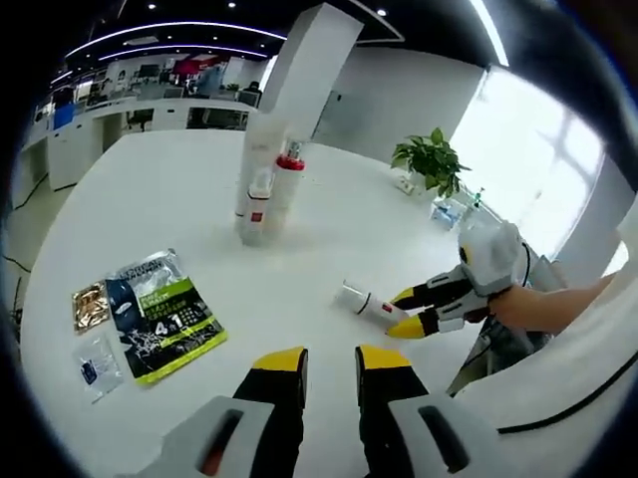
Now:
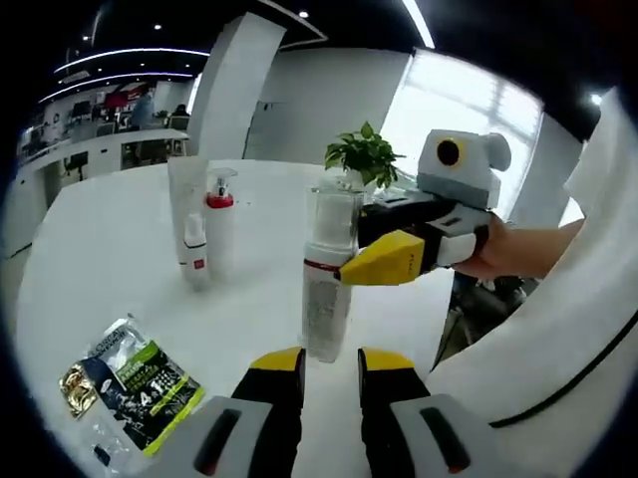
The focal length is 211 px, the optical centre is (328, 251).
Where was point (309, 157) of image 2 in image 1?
[377, 153]
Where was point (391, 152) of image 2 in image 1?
[457, 163]
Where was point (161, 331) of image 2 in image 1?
[201, 272]
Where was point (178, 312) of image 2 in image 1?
[224, 258]
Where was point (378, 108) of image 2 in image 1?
[450, 117]
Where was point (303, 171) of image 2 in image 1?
[369, 165]
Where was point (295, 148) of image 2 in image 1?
[363, 143]
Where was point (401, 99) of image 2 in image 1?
[473, 112]
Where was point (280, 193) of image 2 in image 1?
[345, 179]
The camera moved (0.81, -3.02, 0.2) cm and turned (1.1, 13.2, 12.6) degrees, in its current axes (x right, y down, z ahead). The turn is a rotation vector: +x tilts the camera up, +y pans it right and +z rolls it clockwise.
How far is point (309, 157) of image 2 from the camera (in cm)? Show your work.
In image 1: (377, 153)
Lens distortion: too large to triangulate
Depth ~ 276.5 cm
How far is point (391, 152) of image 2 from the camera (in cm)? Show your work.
In image 1: (457, 163)
Lens distortion: too large to triangulate
Depth ~ 94.2 cm
